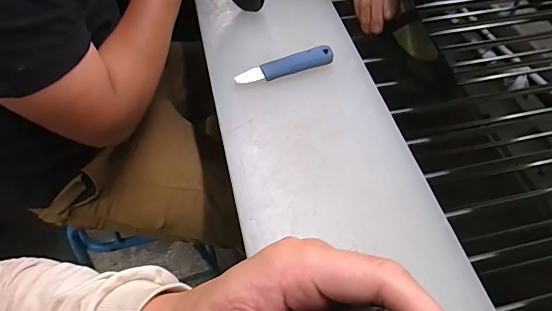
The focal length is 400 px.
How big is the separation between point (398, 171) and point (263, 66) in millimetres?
250

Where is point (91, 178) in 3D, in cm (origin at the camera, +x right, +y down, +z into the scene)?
(-28.7, 3.5, 61.8)

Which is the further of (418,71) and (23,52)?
(418,71)

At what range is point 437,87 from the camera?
676mm

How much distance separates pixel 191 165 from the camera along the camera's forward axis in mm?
679

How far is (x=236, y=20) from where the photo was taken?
0.70 m

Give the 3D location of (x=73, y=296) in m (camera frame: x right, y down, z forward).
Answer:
(-0.144, 0.101, 0.284)

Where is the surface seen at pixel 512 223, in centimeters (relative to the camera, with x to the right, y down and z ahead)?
(43.8, 12.5, 73.7)

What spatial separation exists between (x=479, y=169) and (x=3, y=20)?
60.4 centimetres

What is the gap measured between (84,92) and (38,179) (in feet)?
0.82

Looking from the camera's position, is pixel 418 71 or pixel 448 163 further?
pixel 418 71

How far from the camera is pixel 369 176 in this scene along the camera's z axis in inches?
20.20

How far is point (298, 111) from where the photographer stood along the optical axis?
0.57 m

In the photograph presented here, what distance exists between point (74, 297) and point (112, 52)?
323 millimetres

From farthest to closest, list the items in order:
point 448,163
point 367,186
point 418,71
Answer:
point 418,71 > point 448,163 > point 367,186

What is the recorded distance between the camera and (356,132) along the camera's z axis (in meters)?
0.55

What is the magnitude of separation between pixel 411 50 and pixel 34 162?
2.031 feet

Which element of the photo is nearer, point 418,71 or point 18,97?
point 18,97

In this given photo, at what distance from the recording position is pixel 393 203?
19.76 inches

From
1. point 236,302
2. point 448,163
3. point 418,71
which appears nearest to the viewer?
point 236,302

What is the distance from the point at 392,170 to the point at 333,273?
1.244ft

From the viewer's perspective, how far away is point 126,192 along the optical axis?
2.174 ft

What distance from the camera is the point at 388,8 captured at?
0.65m
